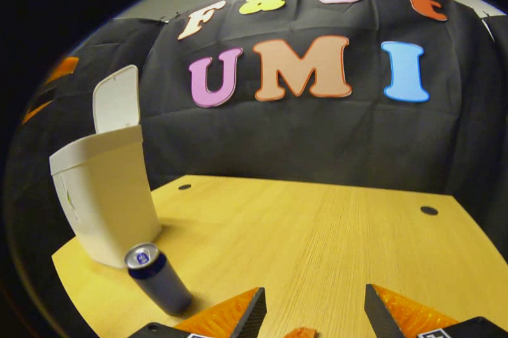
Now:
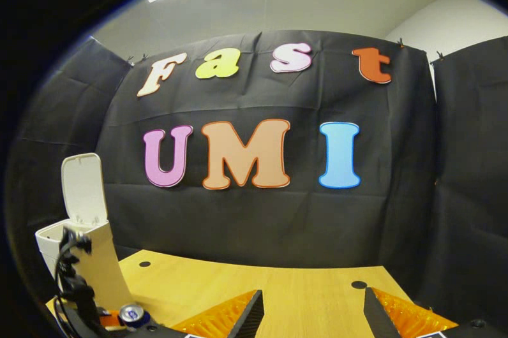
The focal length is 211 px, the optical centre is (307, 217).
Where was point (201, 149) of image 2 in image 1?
[253, 65]
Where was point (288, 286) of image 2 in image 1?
[347, 206]
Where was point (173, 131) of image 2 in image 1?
[221, 56]
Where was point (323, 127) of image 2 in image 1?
[385, 45]
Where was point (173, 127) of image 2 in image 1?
[221, 52]
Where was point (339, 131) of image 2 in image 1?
[403, 50]
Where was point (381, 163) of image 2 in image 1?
[450, 85]
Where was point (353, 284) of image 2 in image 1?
[422, 209]
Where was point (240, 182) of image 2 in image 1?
[297, 92]
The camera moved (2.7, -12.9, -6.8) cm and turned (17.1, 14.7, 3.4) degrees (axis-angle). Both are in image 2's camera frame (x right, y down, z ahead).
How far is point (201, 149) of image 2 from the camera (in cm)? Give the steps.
Match in image 1: (253, 65)
Lens distortion: too large to triangulate
Depth by eye: about 74.9 cm
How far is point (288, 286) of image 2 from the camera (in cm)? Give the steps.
Match in image 1: (347, 206)
Lens distortion: too large to triangulate
Depth by eye: about 64.6 cm
